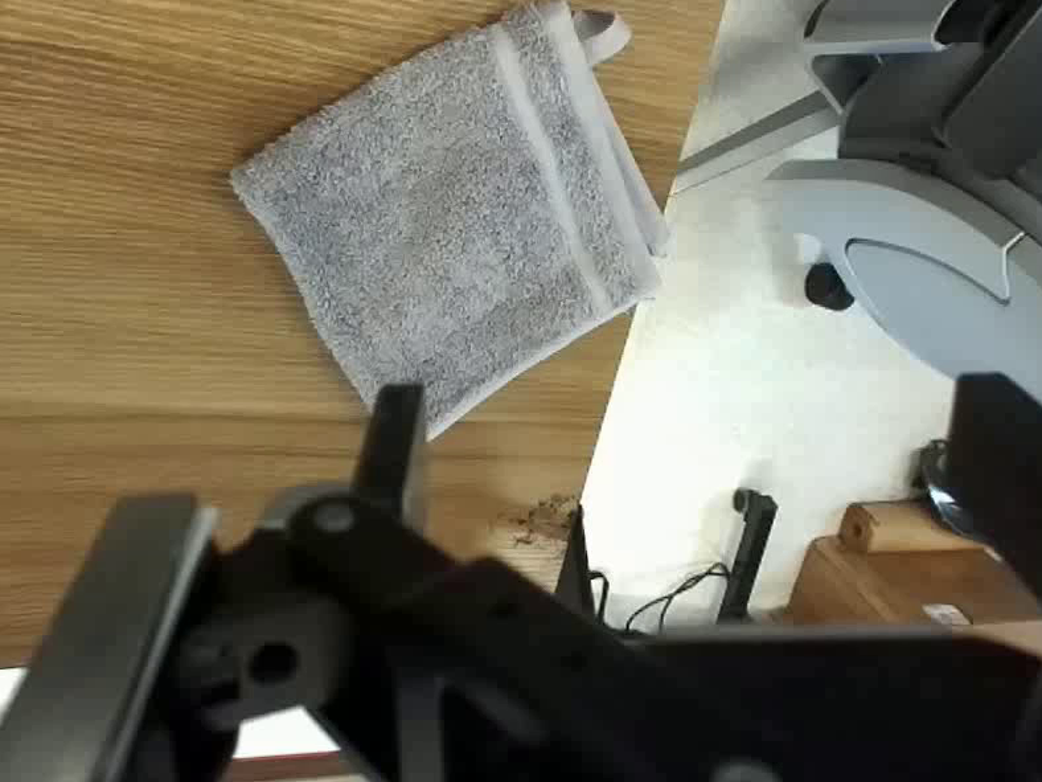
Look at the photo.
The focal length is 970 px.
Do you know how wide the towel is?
17.3 centimeters
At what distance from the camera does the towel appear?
46.2 centimeters
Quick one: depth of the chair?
67.5 centimeters
